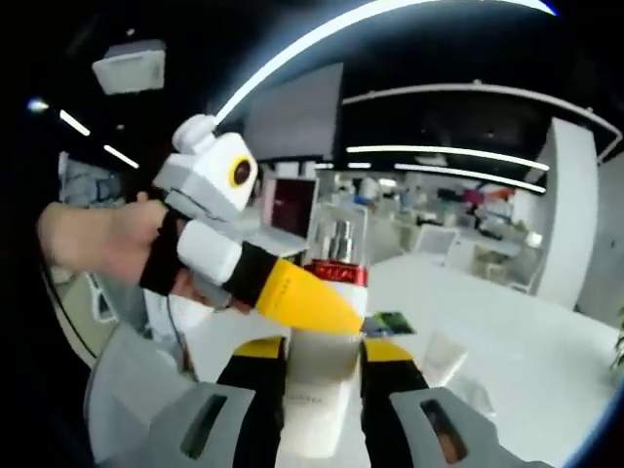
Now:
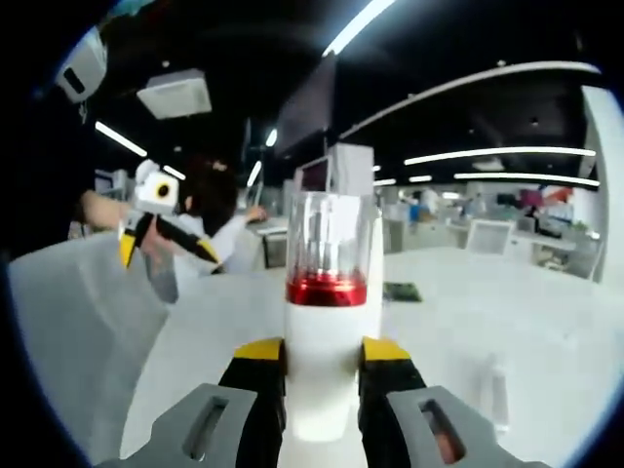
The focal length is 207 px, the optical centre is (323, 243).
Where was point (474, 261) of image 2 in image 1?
[433, 277]
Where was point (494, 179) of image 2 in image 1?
[435, 173]
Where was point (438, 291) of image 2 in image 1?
[419, 316]
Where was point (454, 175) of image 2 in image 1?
[394, 165]
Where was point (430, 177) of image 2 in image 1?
[369, 165]
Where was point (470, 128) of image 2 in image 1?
[422, 128]
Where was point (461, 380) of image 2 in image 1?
[458, 391]
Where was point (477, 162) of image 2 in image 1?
[420, 156]
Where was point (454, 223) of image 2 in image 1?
[397, 219]
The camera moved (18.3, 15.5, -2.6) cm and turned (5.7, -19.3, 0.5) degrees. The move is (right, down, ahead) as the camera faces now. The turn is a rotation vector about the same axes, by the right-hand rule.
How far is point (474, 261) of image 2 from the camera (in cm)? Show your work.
Same point in image 1: (433, 277)
Lens distortion: too large to triangulate
Depth ≈ 65.6 cm
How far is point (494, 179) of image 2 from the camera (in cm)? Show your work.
Same point in image 1: (435, 173)
Lens distortion: too large to triangulate
Depth ≈ 342.8 cm
